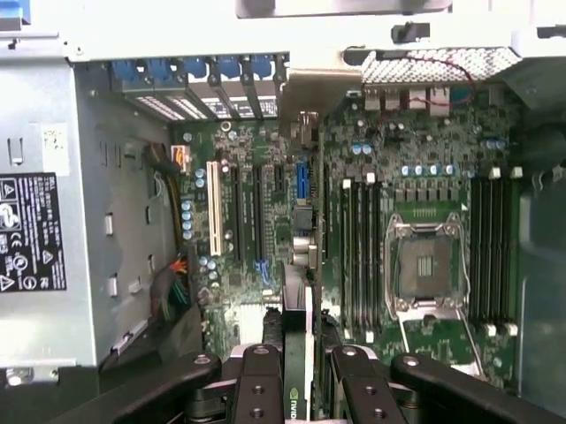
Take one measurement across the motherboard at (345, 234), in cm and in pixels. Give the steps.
Actual size ≈ 31.6 cm
Edge pixels: (183, 233), (516, 237)
Apparent size = sqrt((516 - 183)^2 + (237 - 233)^2) = 333 px
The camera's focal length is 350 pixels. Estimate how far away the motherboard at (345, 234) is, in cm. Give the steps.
Distance from the camera = focal length * actual size / apparent size = 350 * 31.6 / 333 = 33.2 cm
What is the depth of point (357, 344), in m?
0.34
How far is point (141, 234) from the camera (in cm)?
26.1
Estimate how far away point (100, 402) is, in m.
0.08
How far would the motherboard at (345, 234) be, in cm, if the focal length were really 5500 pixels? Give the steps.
Distance from the camera = focal length * actual size / apparent size = 5500 * 31.6 / 333 = 521.9 cm
